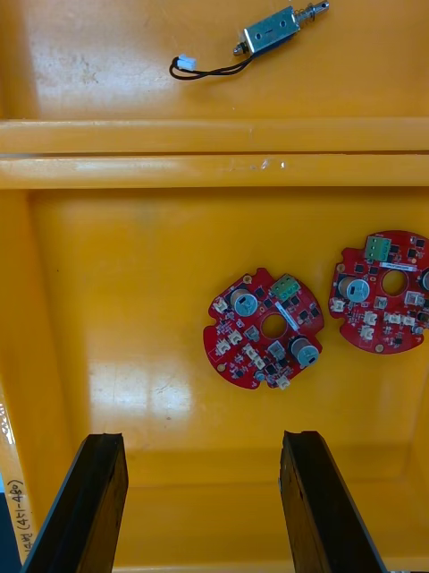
From where the picture was taken, the spot at pixel <177, 414> is about 29.4 centimetres away.
The distance separating the spot at pixel <177, 414> and the spot at pixel <137, 292> is roughly 11.3 centimetres.
Relative to the camera, the spot at pixel <255, 115> sits at a depth of 22.2 centimetres.
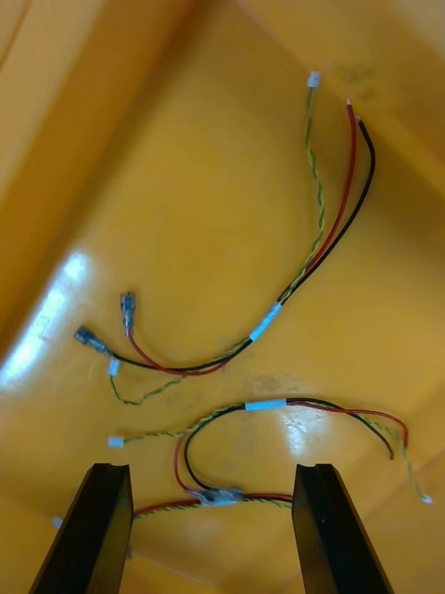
From where the picture was taken, the spot at pixel <109, 234> is about 17.7 centimetres away.
The distance separating the spot at pixel <54, 177> and the spot at pixel <290, 36> is roughly 10.8 centimetres.
Relative to the camera, the spot at pixel <249, 393> sits at a depth of 21.2 centimetres.
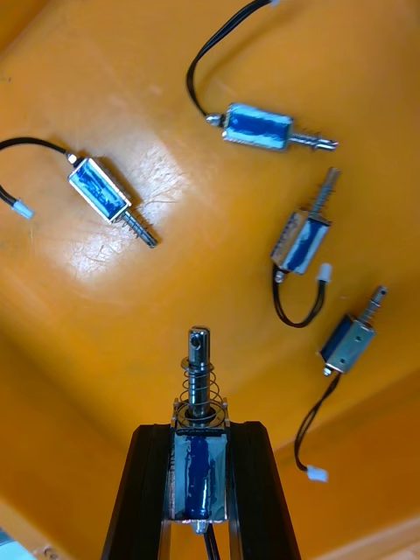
From where the picture was taken, the spot at pixel <98, 508> is about 19.2 centimetres away.
The distance separating the spot at pixel <345, 189> and the spot at pixel <127, 325> is roughly 14.0 centimetres.
Relative to the camera, the spot at pixel <345, 189> sits at a depth of 17.2 centimetres.
